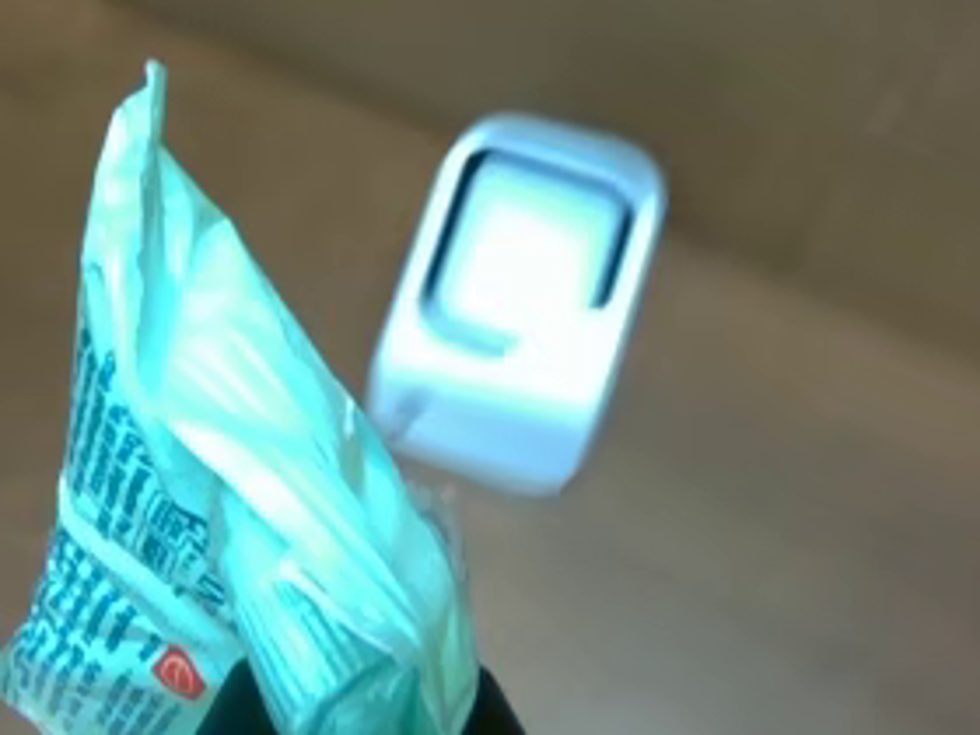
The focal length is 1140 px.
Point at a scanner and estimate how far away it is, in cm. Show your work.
Pixel: (519, 299)
Endpoints: (459, 473), (574, 128)
Span in the image = √((574 − 459)² + (473 − 128)²) = 364 px
True span ≈ 15.0 cm
Depth = focal length × true span ÷ span in the image = 1140 × 15.0 ÷ 364 = 47.0 cm
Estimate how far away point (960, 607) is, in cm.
45.3
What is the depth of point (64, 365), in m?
0.503
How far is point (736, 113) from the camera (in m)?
0.480
